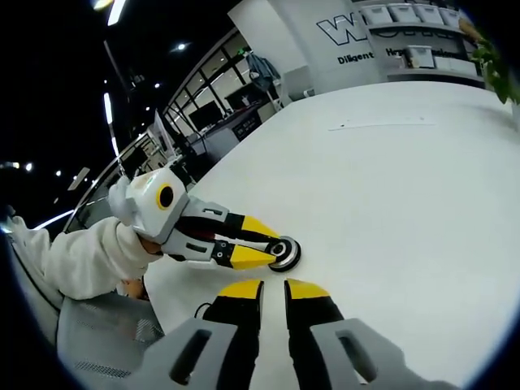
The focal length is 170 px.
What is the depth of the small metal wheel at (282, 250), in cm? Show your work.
Physical size ≈ 4.1 cm
Edges: (280, 236), (287, 271)
Size in pixels = √((287 − 280)² + (271 − 236)²) = 36 px
Distance from the camera = focal length × physical size / size in pixels = 170 × 4.1 / 36 = 19.4 cm
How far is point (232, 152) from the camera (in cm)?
68.9
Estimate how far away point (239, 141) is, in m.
2.084
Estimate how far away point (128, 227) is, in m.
0.165
